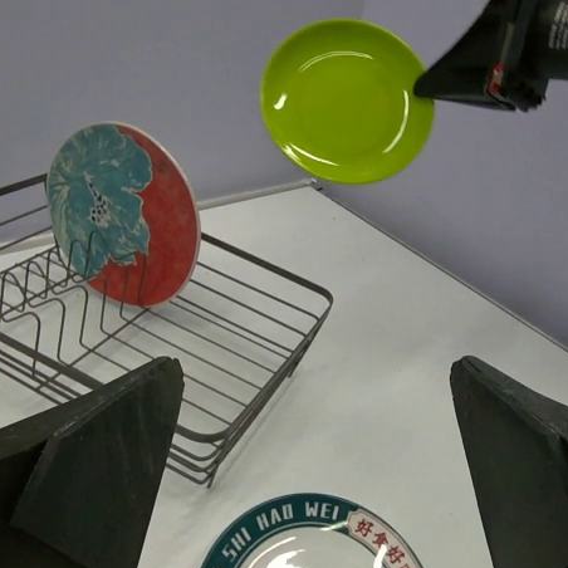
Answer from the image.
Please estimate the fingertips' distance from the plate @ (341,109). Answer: 13.5 inches
